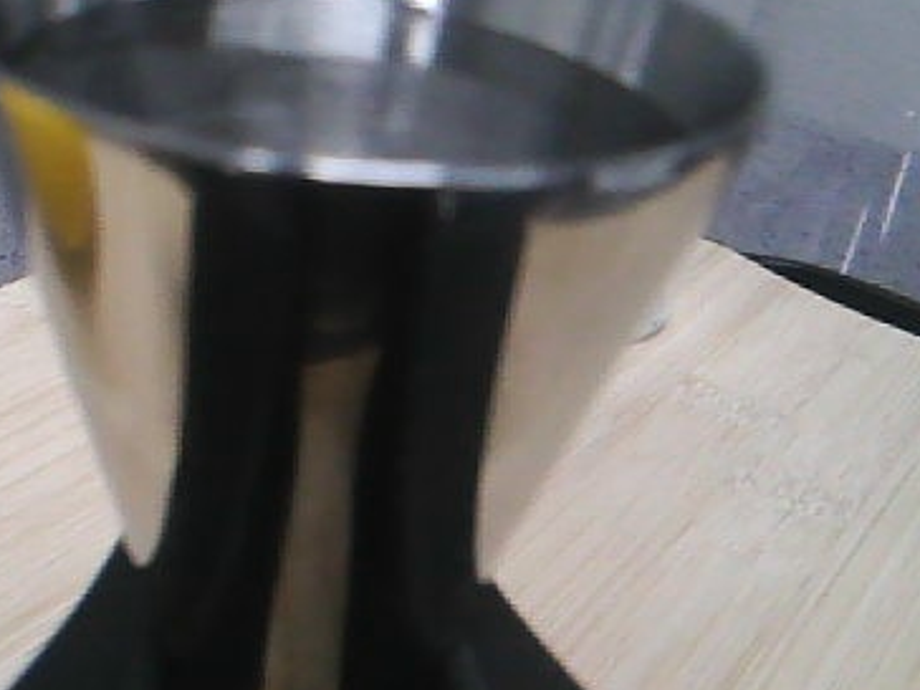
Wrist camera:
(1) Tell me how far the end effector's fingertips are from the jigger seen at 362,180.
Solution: 7.0 cm
